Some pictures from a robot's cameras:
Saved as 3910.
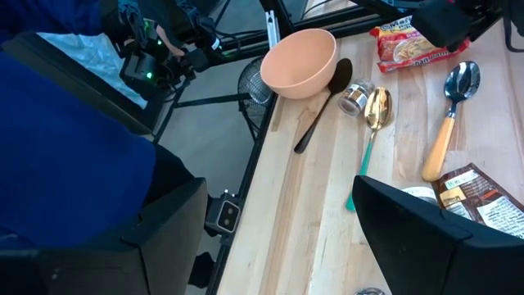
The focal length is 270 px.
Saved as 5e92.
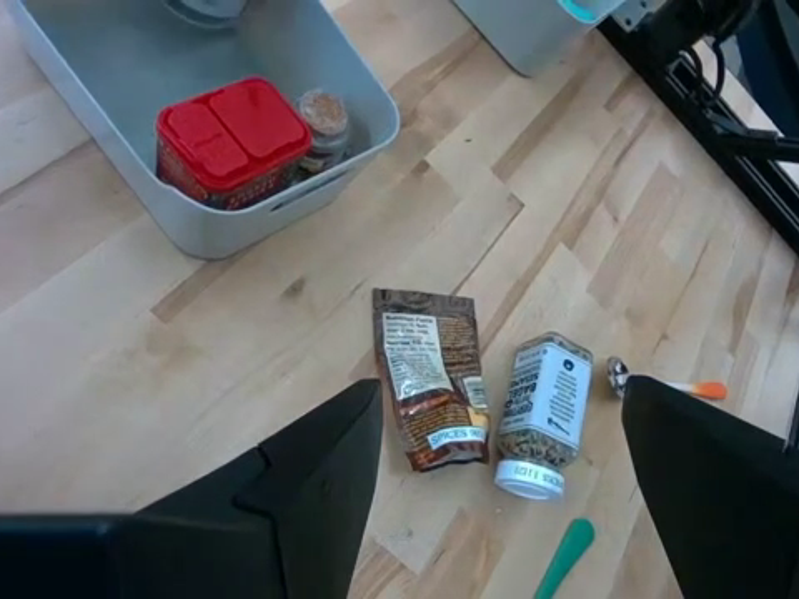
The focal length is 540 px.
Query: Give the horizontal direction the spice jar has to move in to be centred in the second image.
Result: left
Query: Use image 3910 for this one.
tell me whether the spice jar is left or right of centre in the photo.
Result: right
